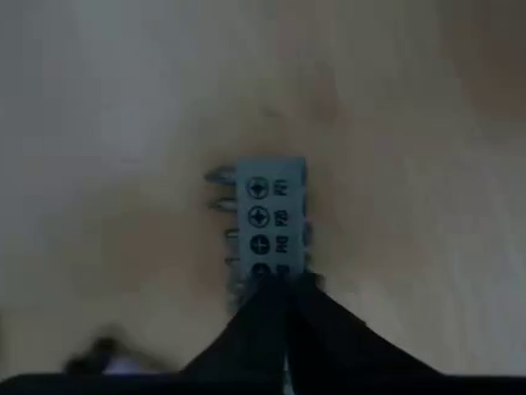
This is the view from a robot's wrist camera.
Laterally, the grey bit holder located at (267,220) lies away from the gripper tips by four millimetres to the left.
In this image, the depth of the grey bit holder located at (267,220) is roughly one hundred six millimetres.
